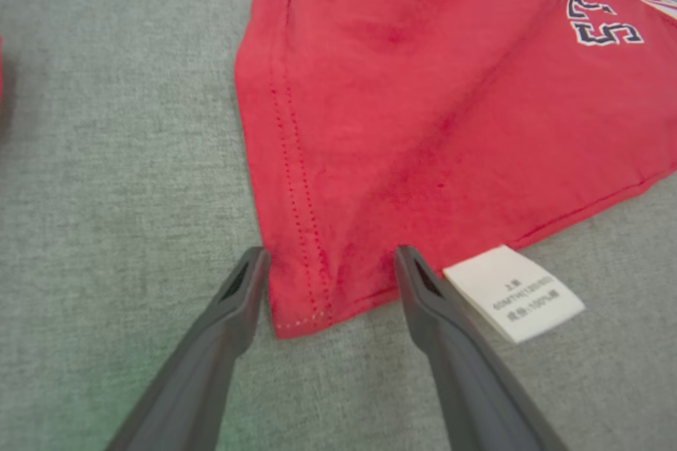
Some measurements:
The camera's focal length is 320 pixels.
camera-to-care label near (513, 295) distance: 9.2 cm
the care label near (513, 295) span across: 2.9 cm
